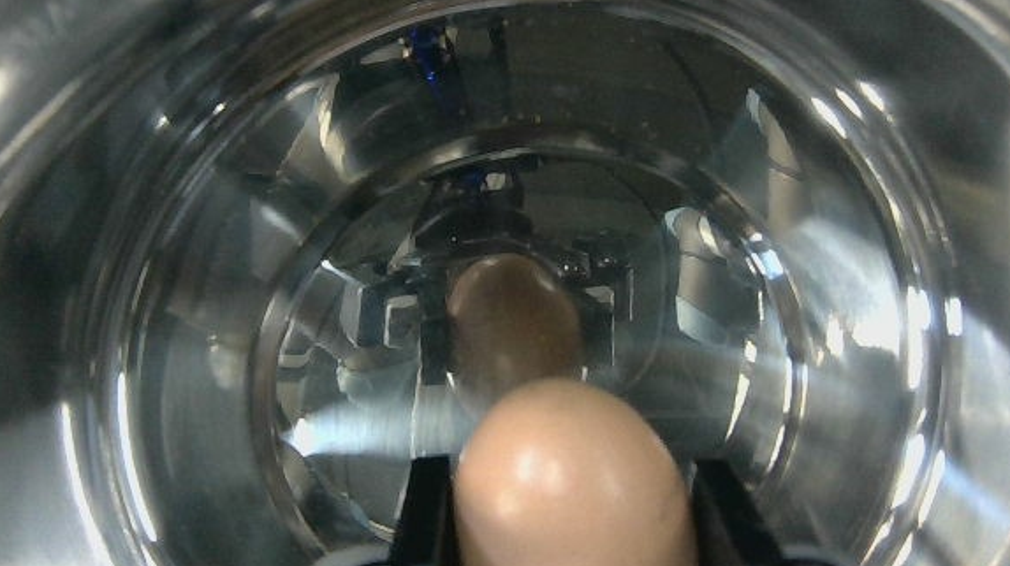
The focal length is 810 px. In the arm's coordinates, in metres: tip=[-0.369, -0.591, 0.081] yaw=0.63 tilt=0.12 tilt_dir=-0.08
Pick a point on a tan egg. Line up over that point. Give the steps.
Tan egg: at (578, 540)
Going straight down, the gripper lands at: (569, 505)
Gap right in the picture ≈ -0.004 m
Gap up in the picture ≈ 0.013 m, ignoring height (the point only appears below the landing spot because of the viewpoint)
Picture right, in the arm's axes = (cos(yaw), sin(yaw)) = (cos(0.63), sin(0.63)) = (0.808, 0.589)
Picture up, in the arm's axes = (-sin(yaw), cos(yaw)) = (-0.589, 0.808)
Move = gap right × picture right + gap up × picture up = -0.004 × (0.808, 0.589) + 0.013 × (-0.589, 0.808) = (-0.011, 0.008) m
New position = tip + move = (-0.369, -0.591) + (-0.011, 0.008) = (-0.380, -0.583) m
Distance to move = √((-0.011)² + 0.008²) = 0.014 m
Already lined up (within 0.02 m)? 0.014 < 0.02, so yes
